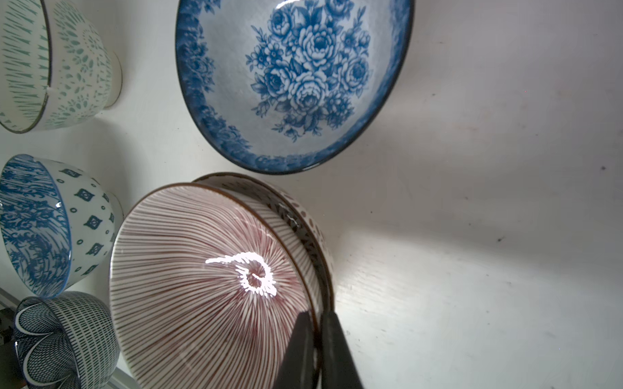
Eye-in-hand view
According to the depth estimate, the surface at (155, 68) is twenty centimetres from the camera.
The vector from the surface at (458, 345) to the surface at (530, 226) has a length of eight centimetres.
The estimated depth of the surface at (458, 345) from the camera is fourteen centimetres.
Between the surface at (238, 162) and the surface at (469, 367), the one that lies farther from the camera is the surface at (469, 367).
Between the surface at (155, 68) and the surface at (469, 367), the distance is thirty-one centimetres.
